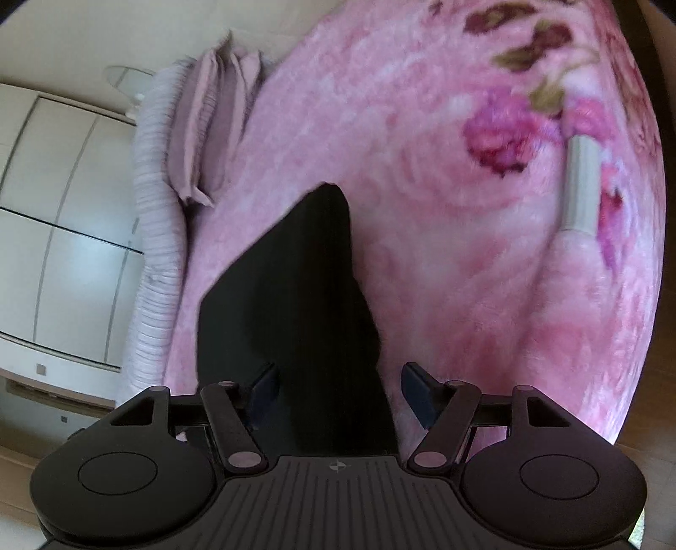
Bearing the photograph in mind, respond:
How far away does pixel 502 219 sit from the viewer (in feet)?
0.48

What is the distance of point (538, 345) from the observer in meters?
0.12

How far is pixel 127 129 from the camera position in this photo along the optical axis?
1.64 m

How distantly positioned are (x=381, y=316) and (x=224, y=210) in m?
0.57

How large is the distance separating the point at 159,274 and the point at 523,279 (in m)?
0.84

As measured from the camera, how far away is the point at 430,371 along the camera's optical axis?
0.16 metres

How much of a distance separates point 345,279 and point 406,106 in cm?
15.9

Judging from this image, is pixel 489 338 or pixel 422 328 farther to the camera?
pixel 422 328

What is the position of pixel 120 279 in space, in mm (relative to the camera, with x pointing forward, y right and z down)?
(1834, -1533, -105)

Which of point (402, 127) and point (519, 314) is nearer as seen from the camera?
point (519, 314)

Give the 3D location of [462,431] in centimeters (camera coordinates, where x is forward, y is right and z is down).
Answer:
(6.7, 3.0, 3.3)

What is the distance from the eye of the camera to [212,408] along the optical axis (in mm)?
77

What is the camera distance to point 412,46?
0.757 ft

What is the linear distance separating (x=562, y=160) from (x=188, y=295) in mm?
799

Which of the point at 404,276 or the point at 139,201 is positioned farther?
the point at 139,201

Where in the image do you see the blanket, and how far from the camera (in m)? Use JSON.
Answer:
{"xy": [444, 254], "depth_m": 0.172}

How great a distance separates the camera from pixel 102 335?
180.6cm

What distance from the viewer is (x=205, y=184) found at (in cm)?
70.5
